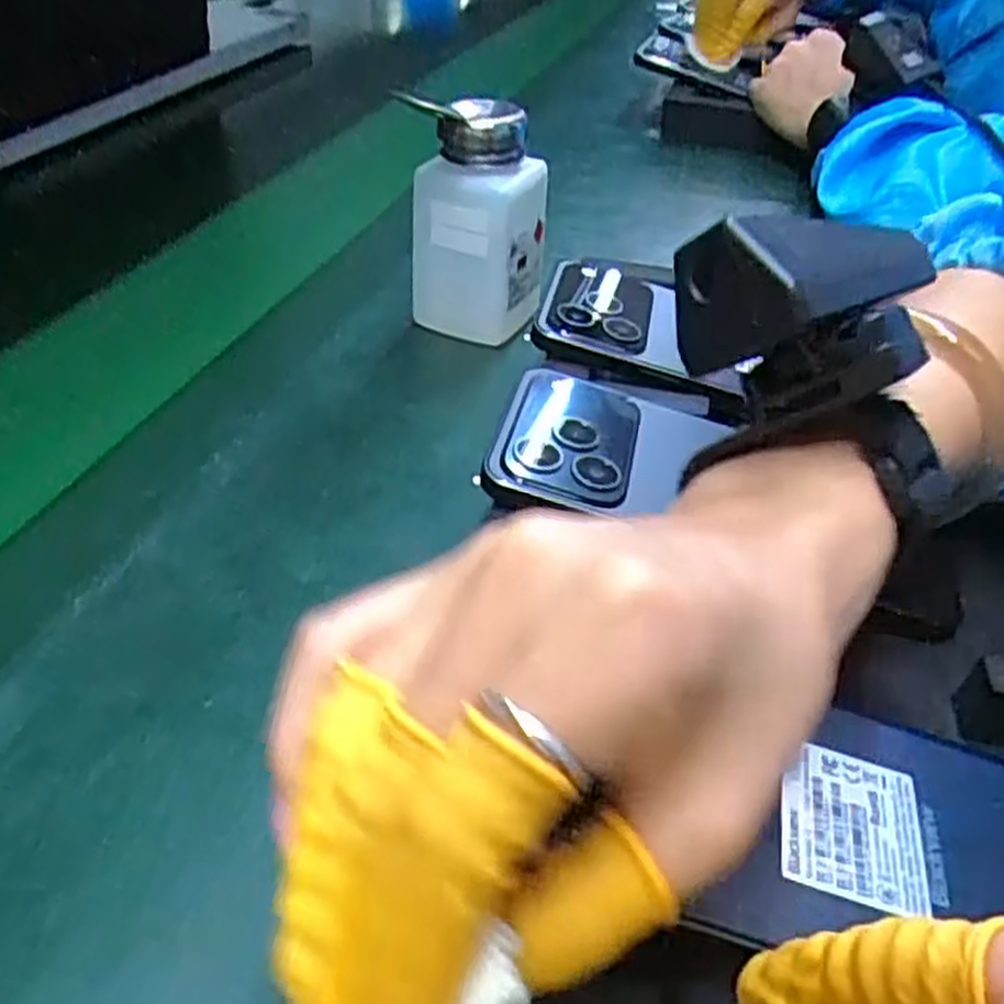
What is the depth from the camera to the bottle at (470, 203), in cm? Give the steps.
Opposite edges: (468, 97), (489, 346)
Actual size across the line of sight ≈ 12.0 cm
Apparent size = √((489 − 468)² + (346 − 97)²) = 250 px
Focal length ≈ 870 px
Depth = focal length × actual size / apparent size = 870 × 12.0 / 250 = 41.8 cm
